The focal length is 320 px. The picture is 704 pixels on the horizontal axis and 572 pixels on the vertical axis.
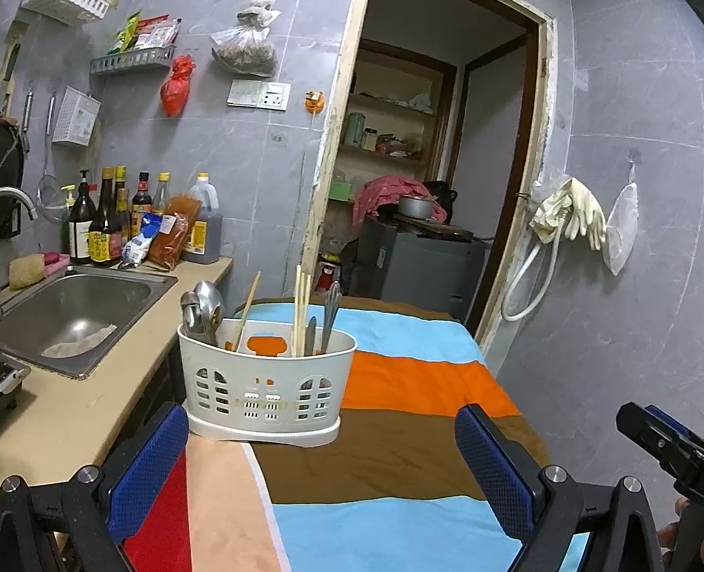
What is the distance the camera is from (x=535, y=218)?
2.934 ft

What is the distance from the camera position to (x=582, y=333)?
80.3 centimetres

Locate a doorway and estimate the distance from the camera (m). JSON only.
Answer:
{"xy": [431, 159], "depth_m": 2.080}

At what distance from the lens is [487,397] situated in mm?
512

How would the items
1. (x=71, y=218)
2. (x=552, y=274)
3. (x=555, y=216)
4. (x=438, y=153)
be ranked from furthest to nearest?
(x=438, y=153)
(x=552, y=274)
(x=555, y=216)
(x=71, y=218)

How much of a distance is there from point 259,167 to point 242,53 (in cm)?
34.5

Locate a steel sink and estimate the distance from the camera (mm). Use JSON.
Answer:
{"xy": [76, 316], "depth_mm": 598}

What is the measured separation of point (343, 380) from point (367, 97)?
7.026ft

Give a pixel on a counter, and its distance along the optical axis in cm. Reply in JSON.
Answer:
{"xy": [82, 411], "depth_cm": 26.0}

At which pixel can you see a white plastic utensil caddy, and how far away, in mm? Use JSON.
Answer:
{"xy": [270, 389], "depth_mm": 296}

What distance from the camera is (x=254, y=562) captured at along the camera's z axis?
0.583 feet

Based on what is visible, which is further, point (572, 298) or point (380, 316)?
point (572, 298)

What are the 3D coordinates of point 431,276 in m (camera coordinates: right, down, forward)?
(0.363, -0.046, 1.437)

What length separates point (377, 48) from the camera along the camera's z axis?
176.7 centimetres

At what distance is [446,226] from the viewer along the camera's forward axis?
61.79 inches

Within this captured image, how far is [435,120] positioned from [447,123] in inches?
3.46

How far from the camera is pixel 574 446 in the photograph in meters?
0.707

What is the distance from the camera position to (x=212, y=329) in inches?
12.45

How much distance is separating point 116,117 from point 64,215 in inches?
14.26

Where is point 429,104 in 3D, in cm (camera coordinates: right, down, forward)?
(57.4, -130.0, 199.0)

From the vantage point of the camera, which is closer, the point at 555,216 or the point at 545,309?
the point at 555,216

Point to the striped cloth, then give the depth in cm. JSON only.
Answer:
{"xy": [379, 473], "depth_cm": 31.2}
